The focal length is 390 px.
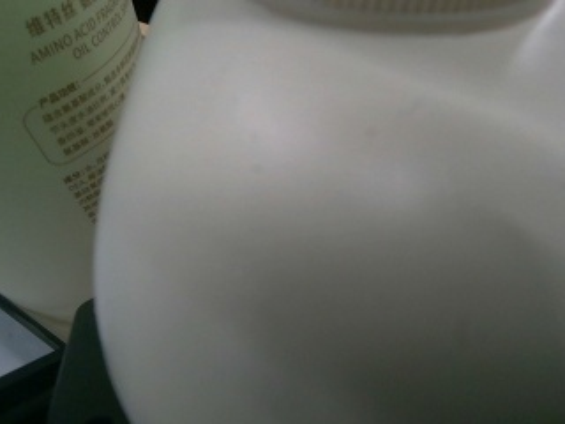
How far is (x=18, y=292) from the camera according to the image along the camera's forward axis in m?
0.104

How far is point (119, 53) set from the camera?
0.086 m

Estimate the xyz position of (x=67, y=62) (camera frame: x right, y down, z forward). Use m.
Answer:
(-0.043, -0.030, 0.078)

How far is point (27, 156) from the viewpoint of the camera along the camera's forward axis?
83 millimetres

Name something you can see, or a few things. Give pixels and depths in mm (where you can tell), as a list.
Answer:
- green bottle [13, 133]: 78 mm
- cream bottle [375, 230]

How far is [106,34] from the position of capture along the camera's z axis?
3.27 inches

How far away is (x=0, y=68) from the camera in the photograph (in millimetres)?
70

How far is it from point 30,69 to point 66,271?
0.166ft

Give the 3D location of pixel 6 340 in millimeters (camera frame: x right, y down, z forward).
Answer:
(-144, 67, 202)

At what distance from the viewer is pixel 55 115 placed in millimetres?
81

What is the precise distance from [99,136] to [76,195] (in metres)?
0.016

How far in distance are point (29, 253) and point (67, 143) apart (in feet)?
0.121

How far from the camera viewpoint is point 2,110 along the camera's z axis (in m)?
0.074

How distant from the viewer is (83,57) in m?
0.080
